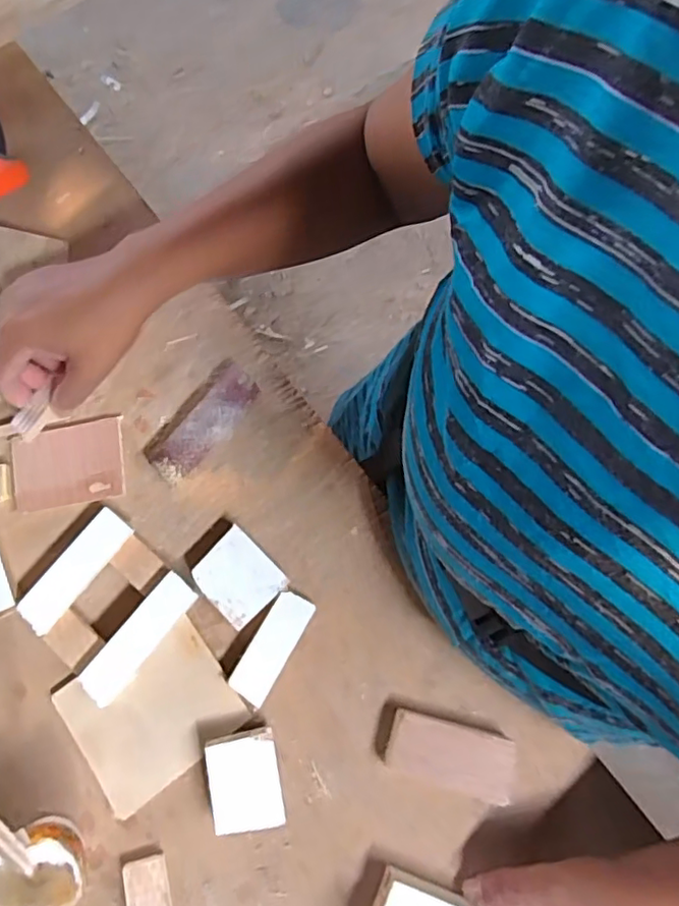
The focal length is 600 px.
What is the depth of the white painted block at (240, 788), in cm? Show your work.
Opposite edges: (238, 732), (254, 833)
True size ≈ 6.6 cm
Apparent size = √((254 - 238)² + (833 - 732)²) = 102 px
Depth = focal length · true size / apparent size = 600 · 6.6 / 102 = 38.8 cm
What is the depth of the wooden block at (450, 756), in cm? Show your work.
Opposite edges: (387, 738), (515, 775)
True size ≈ 8.8 cm
Apparent size = √((515 - 387)² + (775 - 738)²) = 133 px
Depth = focal length · true size / apparent size = 600 · 8.8 / 133 = 39.7 cm
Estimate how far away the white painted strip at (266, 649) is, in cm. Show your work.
Opposite edges: (303, 597), (242, 698)
True size ≈ 8.1 cm
Apparent size = √((303 - 242)² + (698 - 597)²) = 118 px
Depth = focal length · true size / apparent size = 600 · 8.1 / 118 = 41.2 cm
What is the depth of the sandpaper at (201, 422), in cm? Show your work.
Opposite edges: (249, 376), (157, 472)
True size ≈ 10.1 cm
Apparent size = √((249 - 157)² + (472 - 376)²) = 133 px
Depth = focal length · true size / apparent size = 600 · 10.1 / 133 = 45.6 cm
